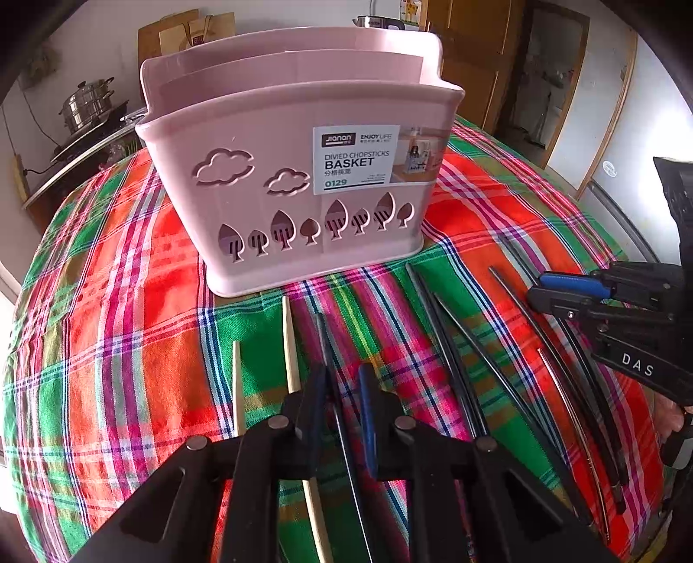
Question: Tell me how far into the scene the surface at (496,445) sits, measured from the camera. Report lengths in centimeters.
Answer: 6.2

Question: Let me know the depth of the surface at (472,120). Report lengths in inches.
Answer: 46.9

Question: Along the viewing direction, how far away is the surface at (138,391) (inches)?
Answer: 4.4

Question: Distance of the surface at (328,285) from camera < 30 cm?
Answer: yes

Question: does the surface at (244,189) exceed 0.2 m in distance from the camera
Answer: no

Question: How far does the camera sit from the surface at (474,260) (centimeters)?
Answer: 17.0

